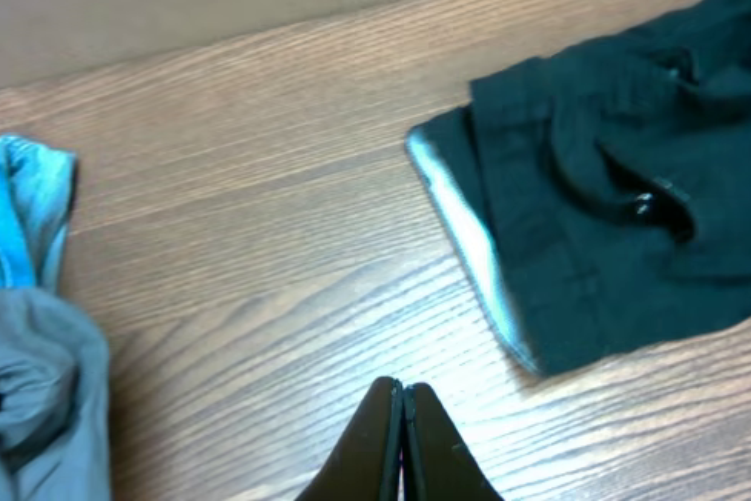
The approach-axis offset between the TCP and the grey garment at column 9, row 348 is 3.9 in.
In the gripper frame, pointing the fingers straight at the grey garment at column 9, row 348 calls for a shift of 6.8 in to the left and 2.8 in down.
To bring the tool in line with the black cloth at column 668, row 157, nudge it right.
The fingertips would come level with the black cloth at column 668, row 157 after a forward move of 11.0 in.
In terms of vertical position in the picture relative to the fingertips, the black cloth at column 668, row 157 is further up.
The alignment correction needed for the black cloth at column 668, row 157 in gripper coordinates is 7.6 in to the right and 1.7 in down.
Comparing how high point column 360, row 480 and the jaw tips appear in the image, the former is lower.
